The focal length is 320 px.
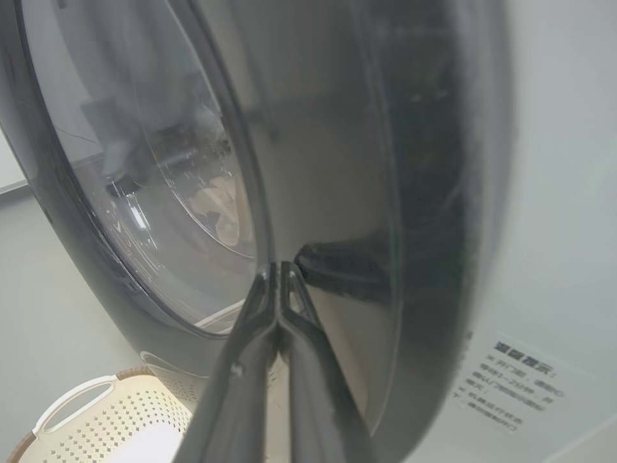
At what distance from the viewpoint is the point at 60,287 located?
2.213 feet

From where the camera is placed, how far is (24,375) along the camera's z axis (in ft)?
1.683

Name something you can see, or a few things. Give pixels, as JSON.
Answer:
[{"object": "white panel", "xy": [576, 193]}, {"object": "washing machine door", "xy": [159, 161]}]

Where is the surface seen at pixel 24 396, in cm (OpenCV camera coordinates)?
(-48.2, 28.1, 48.5)

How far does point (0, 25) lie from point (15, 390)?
58.0 cm

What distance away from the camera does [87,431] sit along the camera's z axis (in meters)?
0.419

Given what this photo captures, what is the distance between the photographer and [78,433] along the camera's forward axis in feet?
1.336

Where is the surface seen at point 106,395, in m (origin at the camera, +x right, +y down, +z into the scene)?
(-0.282, 0.229, 0.417)

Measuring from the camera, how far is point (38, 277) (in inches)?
27.02

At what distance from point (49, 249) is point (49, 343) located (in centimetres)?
31.2

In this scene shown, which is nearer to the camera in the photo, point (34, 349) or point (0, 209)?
point (34, 349)

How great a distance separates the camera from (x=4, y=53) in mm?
229

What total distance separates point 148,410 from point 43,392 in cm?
23.2

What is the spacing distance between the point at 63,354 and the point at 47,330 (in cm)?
8.0

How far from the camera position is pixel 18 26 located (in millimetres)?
217

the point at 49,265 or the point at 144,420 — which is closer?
the point at 144,420

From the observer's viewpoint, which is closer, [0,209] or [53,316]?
[53,316]

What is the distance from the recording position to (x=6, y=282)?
65.9cm
